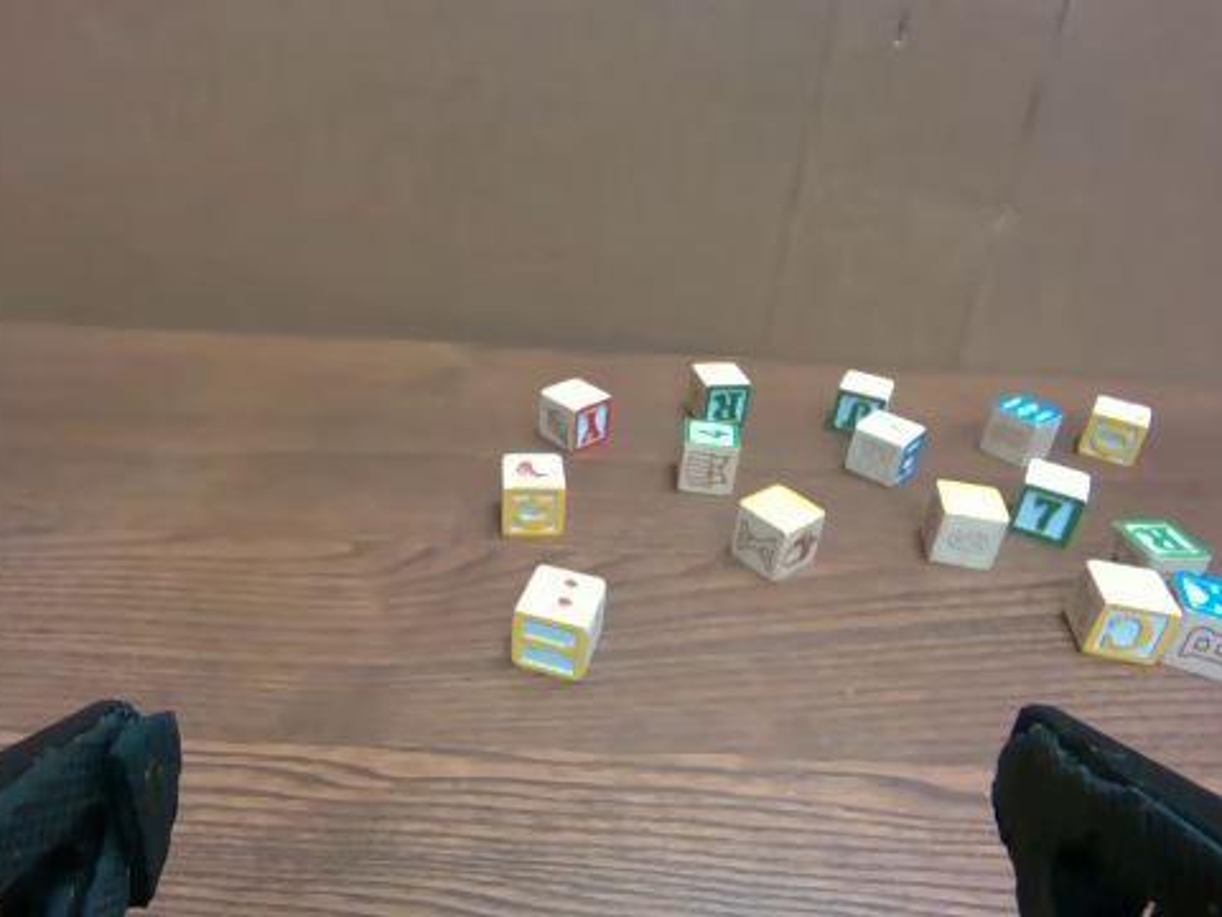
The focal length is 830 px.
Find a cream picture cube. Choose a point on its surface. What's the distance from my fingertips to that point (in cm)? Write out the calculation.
Where the fingertips would meet: at (546, 753), depth: about 9.5 cm
Cream picture cube: at (968, 518), depth: about 39.5 cm
Ahead = object depth - fingertip depth = 39.5 - 9.5 = 30.0 cm
Right of the fingertips: about 19.9 cm
Down from the fingertips: about -0.6 cm
Distance = sqrt(ahead^2 + right^2 + down^2) = sqrt(30.0^2 + 19.9^2 + (-0.6)^2) = 36.0 cm
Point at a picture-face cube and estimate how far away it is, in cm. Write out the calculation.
Position in the image: (561, 602)
Edge pixels: (545, 674), (569, 572)
Span in the image = sqrt((569 - 545)^2 + (674 - 572)^2) = 105 px
Real span: about 4.1 cm
Distance = focal length * real span / span in the image = 830 * 4.1 / 105 = 32.4 cm
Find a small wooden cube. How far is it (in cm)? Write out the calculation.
Position in the image: (782, 520)
Edge pixels: (767, 576), (788, 489)
Span in the image = sqrt((788 - 767)^2 + (576 - 489)^2) = 89 px
Real span: about 4.3 cm
Distance = focal length * real span / span in the image = 830 * 4.3 / 89 = 40.1 cm
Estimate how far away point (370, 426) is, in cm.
50.4
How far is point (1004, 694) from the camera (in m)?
0.336
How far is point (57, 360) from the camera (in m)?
0.565
